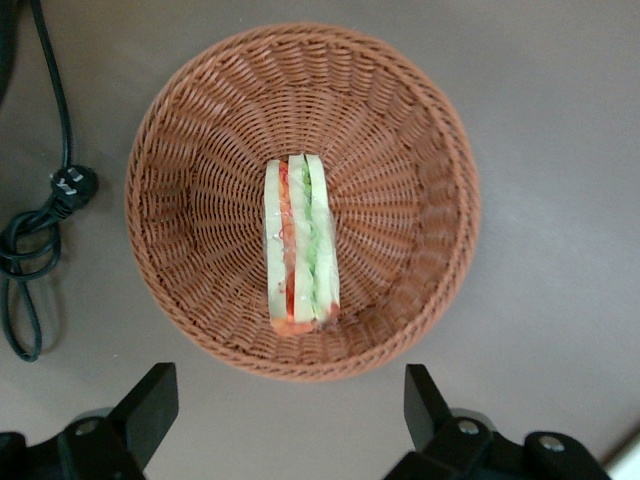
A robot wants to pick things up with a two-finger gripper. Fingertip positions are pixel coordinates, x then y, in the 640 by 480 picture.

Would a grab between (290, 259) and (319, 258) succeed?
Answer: No

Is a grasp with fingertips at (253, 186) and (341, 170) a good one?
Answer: No

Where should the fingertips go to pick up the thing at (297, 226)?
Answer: [[258, 244], [347, 227]]

